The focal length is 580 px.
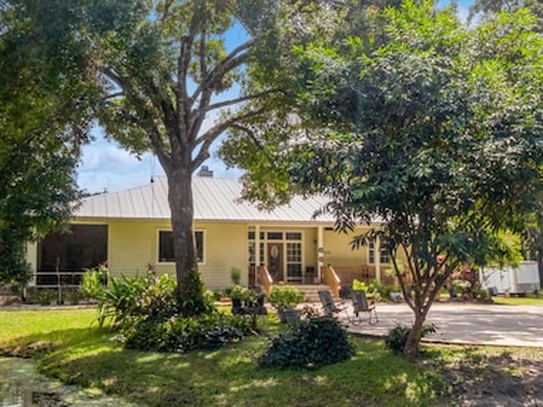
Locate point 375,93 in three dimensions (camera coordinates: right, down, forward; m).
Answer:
(1.48, -1.57, 8.46)

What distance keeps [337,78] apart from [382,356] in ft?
14.8

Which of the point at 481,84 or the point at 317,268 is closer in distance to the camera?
the point at 481,84

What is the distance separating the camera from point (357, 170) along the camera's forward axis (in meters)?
8.01

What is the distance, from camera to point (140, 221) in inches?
851

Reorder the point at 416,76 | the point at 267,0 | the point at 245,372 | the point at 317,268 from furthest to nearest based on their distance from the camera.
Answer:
the point at 317,268 → the point at 267,0 → the point at 245,372 → the point at 416,76

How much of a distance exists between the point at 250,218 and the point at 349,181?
45.9 ft

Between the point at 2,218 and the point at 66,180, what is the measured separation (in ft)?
4.29

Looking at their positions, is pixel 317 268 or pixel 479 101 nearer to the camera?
pixel 479 101

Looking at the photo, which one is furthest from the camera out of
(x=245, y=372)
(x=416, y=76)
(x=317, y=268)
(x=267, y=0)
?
(x=317, y=268)

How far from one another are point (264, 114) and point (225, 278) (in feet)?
32.2

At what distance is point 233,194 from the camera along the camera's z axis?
25.6 metres

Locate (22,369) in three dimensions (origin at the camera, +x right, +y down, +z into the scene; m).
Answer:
(-4.98, 3.32, 11.39)

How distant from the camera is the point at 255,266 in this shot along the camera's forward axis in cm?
2368

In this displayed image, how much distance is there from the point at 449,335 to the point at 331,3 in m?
7.64

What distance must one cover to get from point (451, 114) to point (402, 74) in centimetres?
85

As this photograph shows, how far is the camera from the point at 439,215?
8178 millimetres

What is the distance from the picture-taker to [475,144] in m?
7.89

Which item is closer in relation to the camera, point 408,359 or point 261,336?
point 408,359

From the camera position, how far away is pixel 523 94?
830 cm

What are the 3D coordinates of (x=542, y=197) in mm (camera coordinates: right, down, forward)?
(3596, -81, 7932)

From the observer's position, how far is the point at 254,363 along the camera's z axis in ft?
32.2

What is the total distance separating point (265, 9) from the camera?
1171cm
